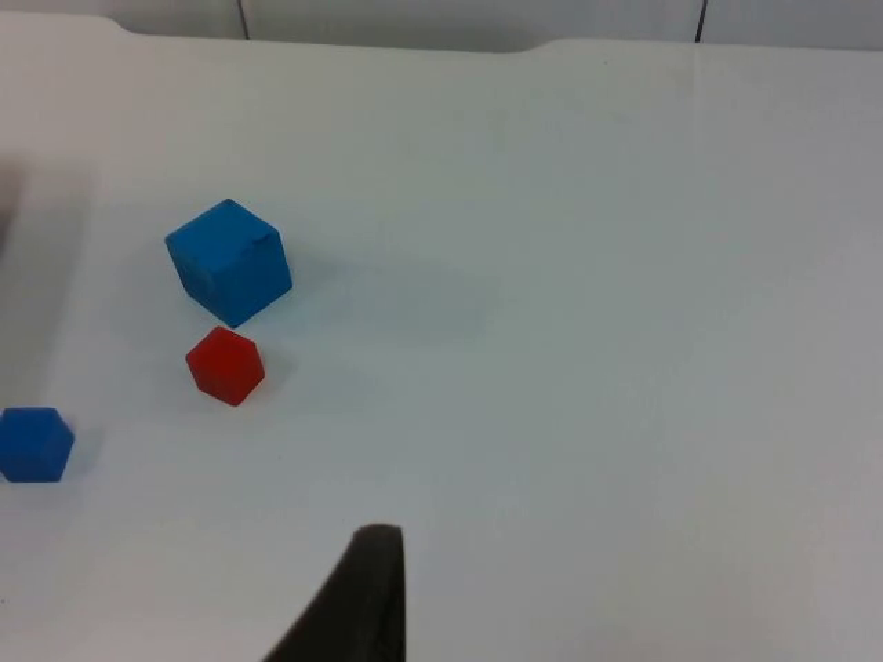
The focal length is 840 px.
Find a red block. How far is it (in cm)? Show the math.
Position in the image: (224, 364)
Edge pixels: (201, 340), (252, 391)
Apparent size = √((252 − 201)² + (391 − 340)²) = 72 px
Real size ≈ 4.1 cm
Depth = focal length × real size ÷ apparent size = 840 × 4.1 ÷ 72 = 47.8 cm
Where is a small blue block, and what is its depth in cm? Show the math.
Position in the image: (35, 444)
Edge pixels: (37, 407), (37, 482)
Apparent size = 482 − 407 = 75 px
Real size ≈ 4.0 cm
Depth = focal length × real size ÷ apparent size = 840 × 4.0 ÷ 75 = 44.8 cm
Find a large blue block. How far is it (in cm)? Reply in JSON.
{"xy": [231, 261], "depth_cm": 48.9}
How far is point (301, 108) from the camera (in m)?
0.67
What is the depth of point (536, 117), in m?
0.66
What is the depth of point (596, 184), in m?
0.60
